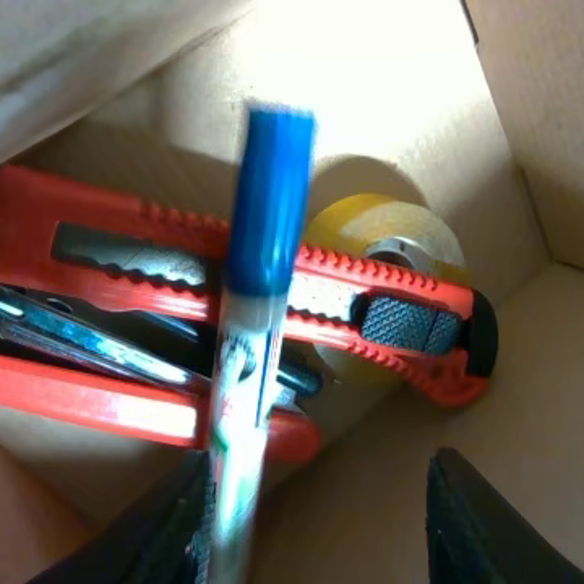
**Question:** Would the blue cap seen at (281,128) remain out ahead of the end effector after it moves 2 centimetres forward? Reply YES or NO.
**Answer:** YES

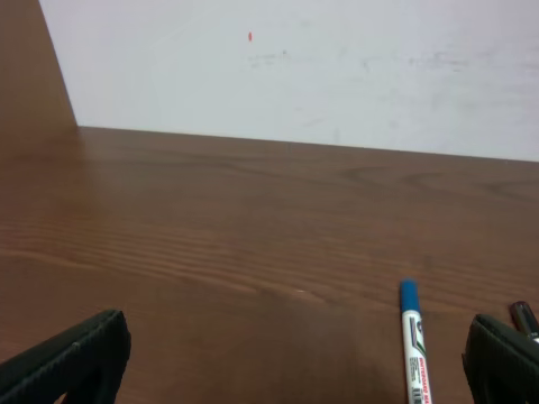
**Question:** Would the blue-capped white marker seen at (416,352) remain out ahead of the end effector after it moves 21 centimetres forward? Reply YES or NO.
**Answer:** NO

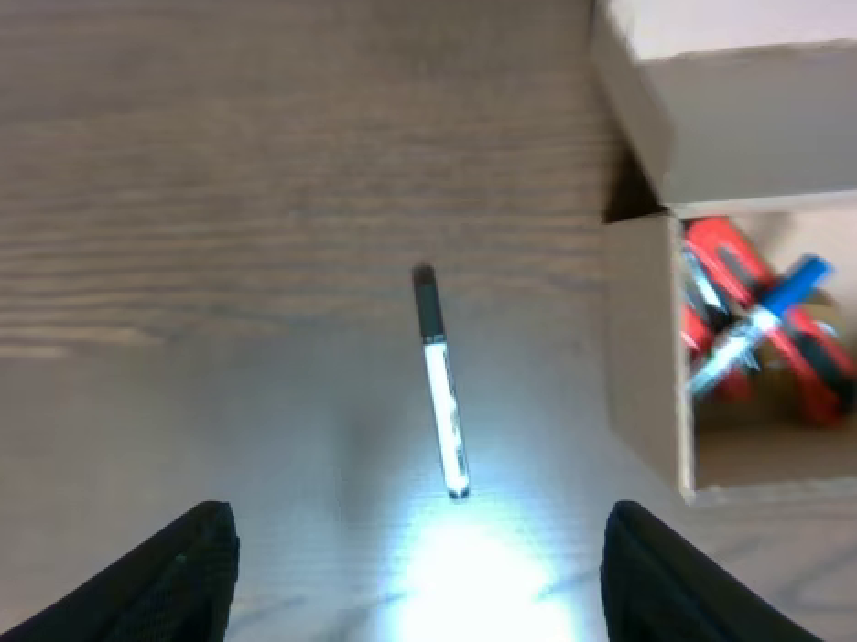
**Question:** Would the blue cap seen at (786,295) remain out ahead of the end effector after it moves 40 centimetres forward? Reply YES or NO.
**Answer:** NO

